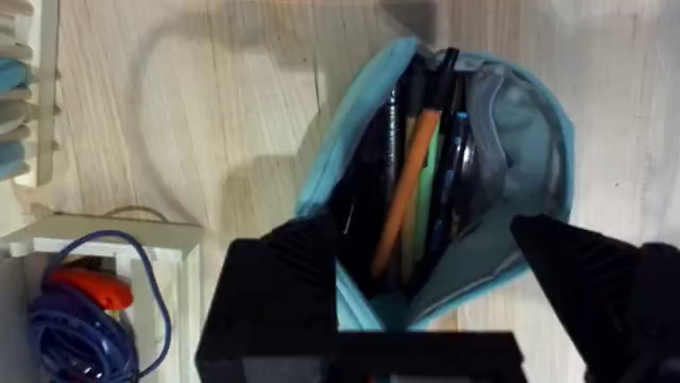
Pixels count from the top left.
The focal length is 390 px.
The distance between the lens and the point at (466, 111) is 22.8 cm.
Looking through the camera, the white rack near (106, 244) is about 24.9 cm away.
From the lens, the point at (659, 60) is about 25.7 cm away.
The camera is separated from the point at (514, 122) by 21.9 cm.
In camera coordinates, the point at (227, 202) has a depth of 28.4 cm.
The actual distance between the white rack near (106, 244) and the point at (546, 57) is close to 31.2 cm.
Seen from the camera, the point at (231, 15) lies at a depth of 24.8 cm.
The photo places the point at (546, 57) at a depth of 25.6 cm.
